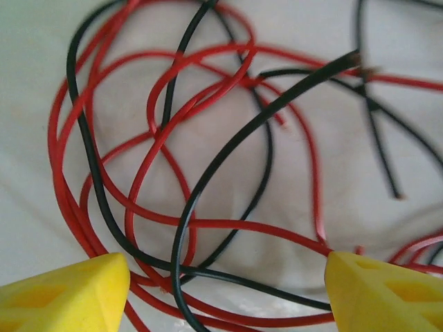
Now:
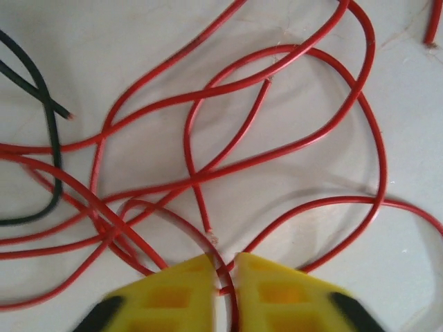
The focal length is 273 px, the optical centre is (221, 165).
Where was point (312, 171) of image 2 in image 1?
out of view
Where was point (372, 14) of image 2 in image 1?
out of view
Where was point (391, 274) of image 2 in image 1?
out of view
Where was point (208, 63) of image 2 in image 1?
out of view
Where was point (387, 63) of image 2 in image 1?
out of view
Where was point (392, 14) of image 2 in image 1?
out of view
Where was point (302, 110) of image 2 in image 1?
out of view
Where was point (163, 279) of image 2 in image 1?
on the gripper
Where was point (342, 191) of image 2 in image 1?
out of view
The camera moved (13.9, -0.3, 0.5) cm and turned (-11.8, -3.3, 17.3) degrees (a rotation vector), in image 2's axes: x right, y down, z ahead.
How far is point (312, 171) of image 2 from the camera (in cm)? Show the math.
In image 1: out of view, so can't triangulate
Depth ≈ 12.5 cm
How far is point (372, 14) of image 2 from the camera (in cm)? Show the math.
In image 1: out of view, so can't triangulate
Depth ≈ 11.4 cm
